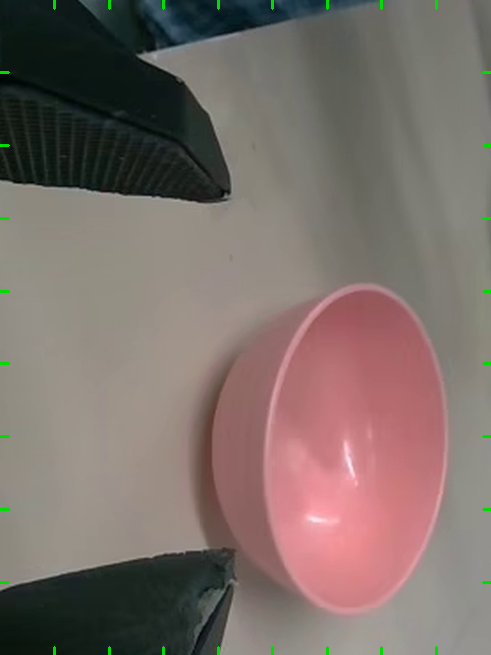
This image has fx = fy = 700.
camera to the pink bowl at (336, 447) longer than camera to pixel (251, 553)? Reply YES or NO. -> YES
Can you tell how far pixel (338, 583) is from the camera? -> 28.5 centimetres
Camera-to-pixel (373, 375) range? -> 31.9 centimetres
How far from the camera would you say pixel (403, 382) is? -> 31.4 centimetres
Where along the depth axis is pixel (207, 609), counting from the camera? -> 8.4 centimetres
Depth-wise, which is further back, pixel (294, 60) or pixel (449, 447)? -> Pixel (449, 447)
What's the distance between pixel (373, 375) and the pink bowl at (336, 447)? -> 4.2 centimetres
